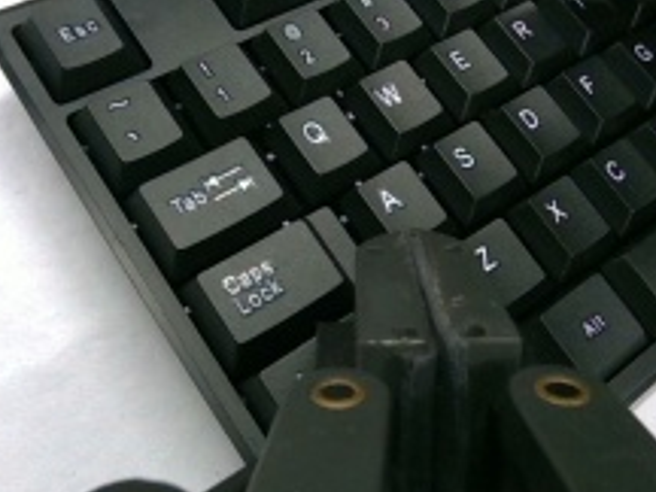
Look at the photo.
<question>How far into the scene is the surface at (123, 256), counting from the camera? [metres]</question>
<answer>0.114</answer>
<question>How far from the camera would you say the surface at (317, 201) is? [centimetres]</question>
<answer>12.3</answer>
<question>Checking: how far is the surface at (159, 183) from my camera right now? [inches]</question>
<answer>4.6</answer>
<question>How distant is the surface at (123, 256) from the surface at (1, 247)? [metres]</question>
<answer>0.030</answer>
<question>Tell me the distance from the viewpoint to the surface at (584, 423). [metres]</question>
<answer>0.061</answer>
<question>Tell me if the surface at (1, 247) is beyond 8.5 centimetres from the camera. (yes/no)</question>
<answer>Yes</answer>
